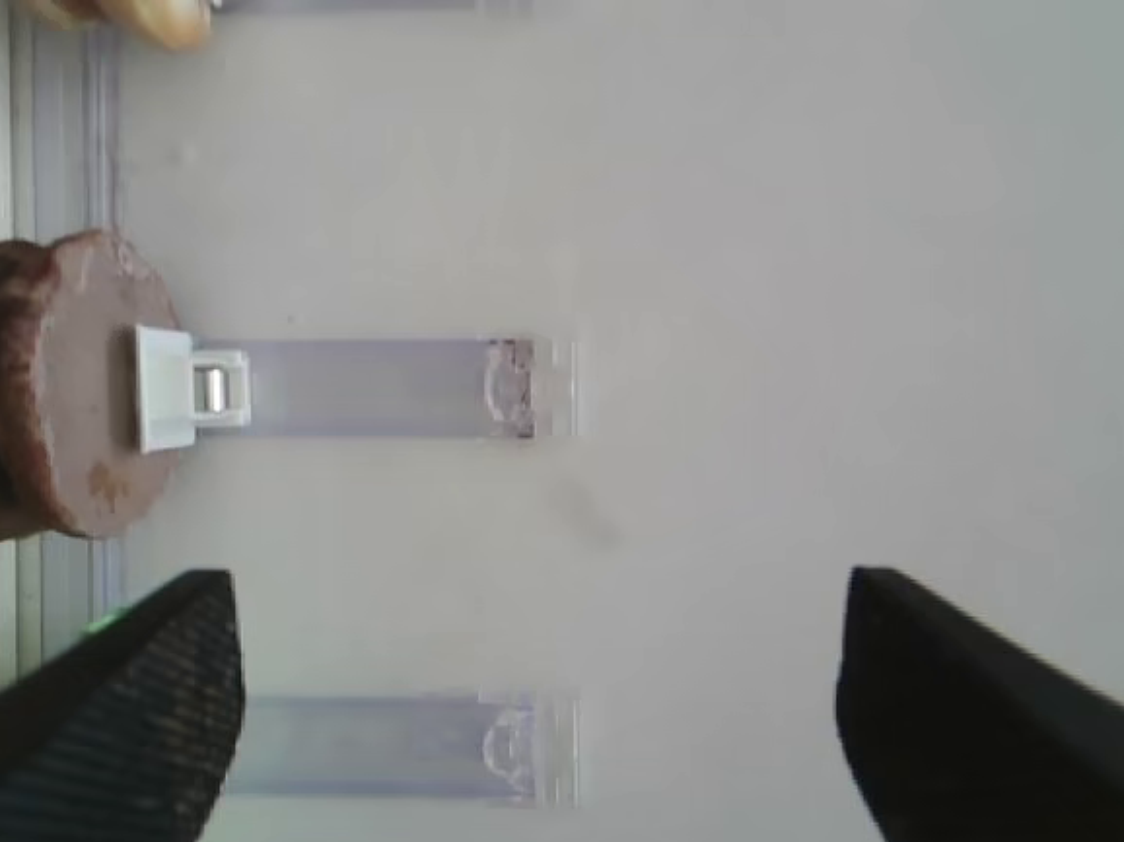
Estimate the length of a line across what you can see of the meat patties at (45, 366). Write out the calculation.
Actual span ≈ 7.8 cm
Edges: (44, 246), (48, 530)
Span in the image = √((48 − 44)² + (530 − 246)²) = 284 px
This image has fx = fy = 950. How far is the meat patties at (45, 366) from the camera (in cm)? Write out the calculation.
Distance from the camera = focal length × actual span / span in the image = 950 × 7.8 / 284 = 26.1 cm
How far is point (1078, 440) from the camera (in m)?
0.321
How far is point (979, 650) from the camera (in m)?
0.095
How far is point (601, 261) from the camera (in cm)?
32.9
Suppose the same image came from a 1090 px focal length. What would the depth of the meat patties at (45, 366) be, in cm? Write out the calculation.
Distance from the camera = focal length × actual span / span in the image = 1090 × 7.8 / 284 = 29.9 cm
